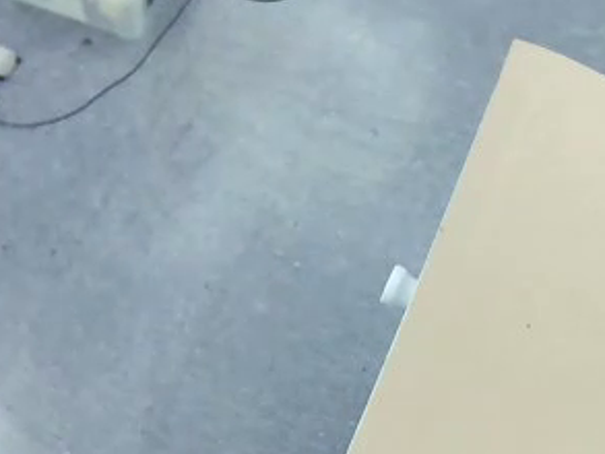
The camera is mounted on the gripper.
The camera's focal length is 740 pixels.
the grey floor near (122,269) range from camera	1.52 meters
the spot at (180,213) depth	1.57 meters
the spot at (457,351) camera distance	0.45 meters
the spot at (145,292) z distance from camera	1.50 meters
